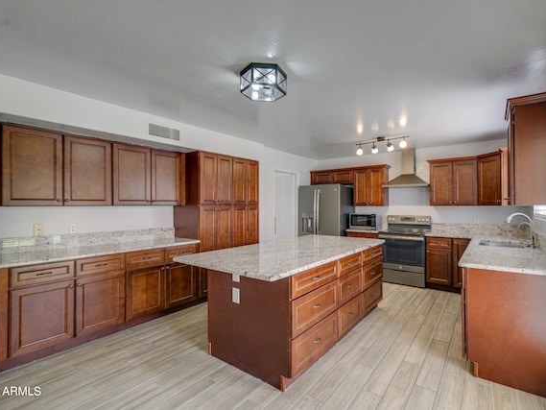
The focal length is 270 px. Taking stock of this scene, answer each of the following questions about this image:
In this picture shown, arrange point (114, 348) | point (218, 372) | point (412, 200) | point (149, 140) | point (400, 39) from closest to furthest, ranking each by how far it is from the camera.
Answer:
point (400, 39) → point (218, 372) → point (114, 348) → point (149, 140) → point (412, 200)

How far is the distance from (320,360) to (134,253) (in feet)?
7.42

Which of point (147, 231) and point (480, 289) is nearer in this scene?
point (480, 289)

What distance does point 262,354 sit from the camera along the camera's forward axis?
2.16 m

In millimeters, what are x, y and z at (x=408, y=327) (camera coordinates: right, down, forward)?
(1536, 1392, 3056)

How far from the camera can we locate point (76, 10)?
160 centimetres

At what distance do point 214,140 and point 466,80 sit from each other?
3.20 metres

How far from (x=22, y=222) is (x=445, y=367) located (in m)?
4.17

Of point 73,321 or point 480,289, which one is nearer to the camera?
point 480,289

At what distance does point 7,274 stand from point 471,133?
5.91 m

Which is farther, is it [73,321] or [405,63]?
[73,321]

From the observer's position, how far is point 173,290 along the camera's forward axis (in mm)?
3465

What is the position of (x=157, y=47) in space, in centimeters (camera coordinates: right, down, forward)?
(-82, -113, 197)

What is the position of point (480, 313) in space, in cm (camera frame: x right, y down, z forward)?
(165, 86, 214)

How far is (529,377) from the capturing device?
1.95 meters

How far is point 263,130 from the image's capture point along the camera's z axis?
4121 millimetres

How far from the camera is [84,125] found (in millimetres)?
2885

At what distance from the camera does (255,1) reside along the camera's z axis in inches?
59.3

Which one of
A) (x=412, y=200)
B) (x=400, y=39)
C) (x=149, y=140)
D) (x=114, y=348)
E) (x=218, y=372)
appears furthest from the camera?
(x=412, y=200)

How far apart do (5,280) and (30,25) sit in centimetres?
197

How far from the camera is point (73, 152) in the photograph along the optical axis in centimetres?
288

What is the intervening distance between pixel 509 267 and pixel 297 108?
8.09 ft

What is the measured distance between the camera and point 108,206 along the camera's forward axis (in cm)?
340
